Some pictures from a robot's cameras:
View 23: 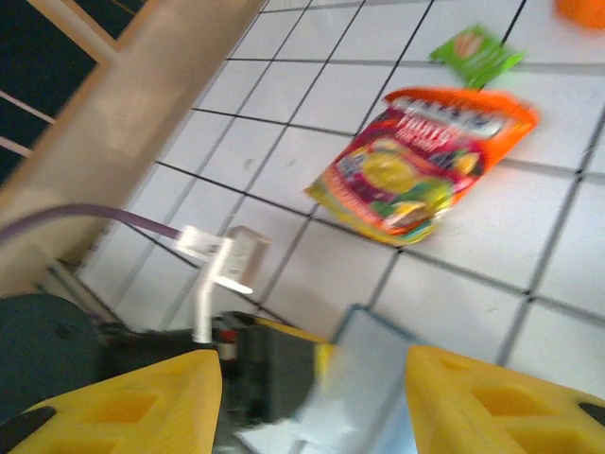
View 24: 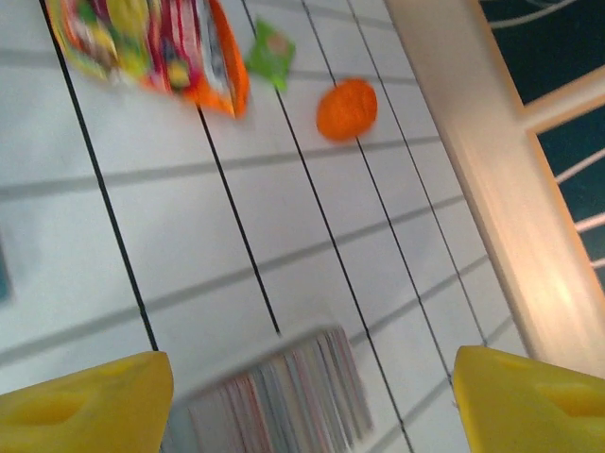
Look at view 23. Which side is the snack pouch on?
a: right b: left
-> a
